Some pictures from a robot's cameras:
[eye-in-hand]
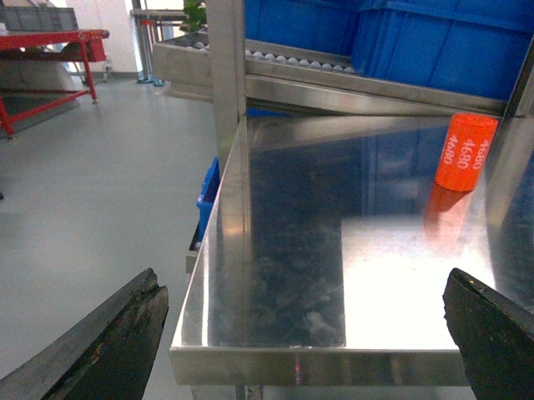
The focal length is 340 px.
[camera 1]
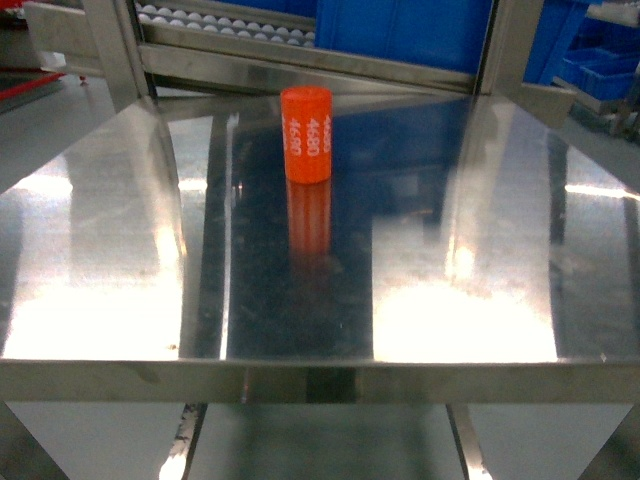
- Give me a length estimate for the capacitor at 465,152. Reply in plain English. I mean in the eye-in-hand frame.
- Best guess, 9.4 centimetres.
